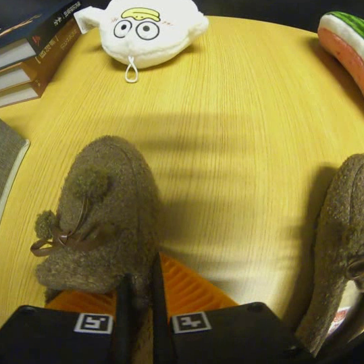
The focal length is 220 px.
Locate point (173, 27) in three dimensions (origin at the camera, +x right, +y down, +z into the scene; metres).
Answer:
(0.000, -0.237, 0.230)

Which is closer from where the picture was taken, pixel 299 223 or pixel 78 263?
pixel 78 263

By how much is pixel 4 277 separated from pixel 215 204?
0.246 metres

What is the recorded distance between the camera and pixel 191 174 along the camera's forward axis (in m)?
0.210

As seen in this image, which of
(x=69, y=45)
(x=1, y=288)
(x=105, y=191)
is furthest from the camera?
(x=69, y=45)

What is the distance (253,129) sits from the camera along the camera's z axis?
22.9 centimetres

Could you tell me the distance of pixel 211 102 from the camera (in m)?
0.250

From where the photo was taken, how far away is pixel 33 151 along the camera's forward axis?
237 millimetres

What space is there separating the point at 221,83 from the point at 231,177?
0.155 meters

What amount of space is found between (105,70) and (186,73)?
0.136 m

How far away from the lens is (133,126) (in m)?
0.242

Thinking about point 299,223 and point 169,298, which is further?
point 299,223

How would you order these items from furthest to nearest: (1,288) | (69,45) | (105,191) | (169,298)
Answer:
(69,45) → (1,288) → (105,191) → (169,298)

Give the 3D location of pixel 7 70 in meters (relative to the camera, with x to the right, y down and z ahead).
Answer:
(-0.248, -0.188, 0.208)

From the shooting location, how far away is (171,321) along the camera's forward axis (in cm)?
6.8

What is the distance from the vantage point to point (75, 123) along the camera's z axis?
0.251 metres

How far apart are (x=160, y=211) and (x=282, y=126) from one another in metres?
0.172

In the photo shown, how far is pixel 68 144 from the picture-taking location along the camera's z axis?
0.237 m

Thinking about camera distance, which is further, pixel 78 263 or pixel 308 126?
pixel 308 126

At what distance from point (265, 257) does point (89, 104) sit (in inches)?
11.50

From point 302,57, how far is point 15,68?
472 millimetres

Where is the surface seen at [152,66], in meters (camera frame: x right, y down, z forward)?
(-0.038, -0.200, 0.291)

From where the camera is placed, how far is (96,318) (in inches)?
2.50
